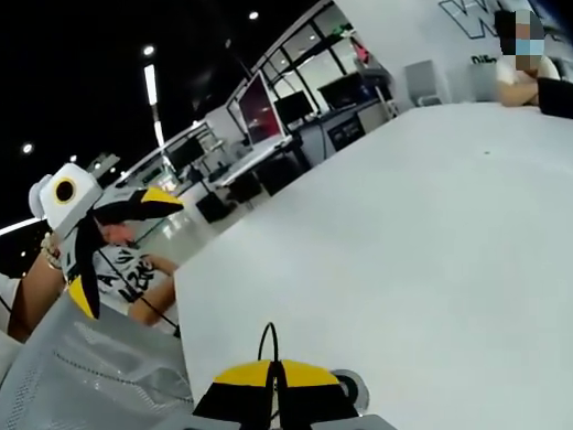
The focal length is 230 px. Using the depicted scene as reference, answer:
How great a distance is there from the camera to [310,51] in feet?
10.31

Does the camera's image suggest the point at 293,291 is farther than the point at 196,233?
No

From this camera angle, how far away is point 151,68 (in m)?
2.12

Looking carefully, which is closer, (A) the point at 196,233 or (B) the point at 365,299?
(B) the point at 365,299

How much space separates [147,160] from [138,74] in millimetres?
2684

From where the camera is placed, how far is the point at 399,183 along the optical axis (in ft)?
1.23

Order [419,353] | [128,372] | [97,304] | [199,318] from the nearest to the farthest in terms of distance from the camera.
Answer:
1. [419,353]
2. [97,304]
3. [128,372]
4. [199,318]

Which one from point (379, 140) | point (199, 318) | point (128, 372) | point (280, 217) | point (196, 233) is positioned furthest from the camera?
point (196, 233)

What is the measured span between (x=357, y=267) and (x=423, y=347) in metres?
0.13

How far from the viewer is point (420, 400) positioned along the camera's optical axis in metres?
0.10

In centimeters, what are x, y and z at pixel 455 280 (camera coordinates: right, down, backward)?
(15.6, 5.4, -16.6)

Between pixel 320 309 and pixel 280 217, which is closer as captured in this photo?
pixel 320 309

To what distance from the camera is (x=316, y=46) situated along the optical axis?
3.00m

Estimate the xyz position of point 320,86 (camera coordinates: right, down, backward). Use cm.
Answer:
(56.7, -214.7, -342.9)

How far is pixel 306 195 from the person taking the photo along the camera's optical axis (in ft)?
1.74

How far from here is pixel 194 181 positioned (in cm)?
375.1

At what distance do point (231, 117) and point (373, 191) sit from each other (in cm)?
547.9

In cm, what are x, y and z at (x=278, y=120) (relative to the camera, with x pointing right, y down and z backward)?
(-2.3, -28.8, -67.0)

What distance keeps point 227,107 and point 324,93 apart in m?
2.90

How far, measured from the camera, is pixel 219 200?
3769 mm

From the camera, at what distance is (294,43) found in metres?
3.21

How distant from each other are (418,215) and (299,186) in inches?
14.80

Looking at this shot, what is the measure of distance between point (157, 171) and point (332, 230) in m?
5.45
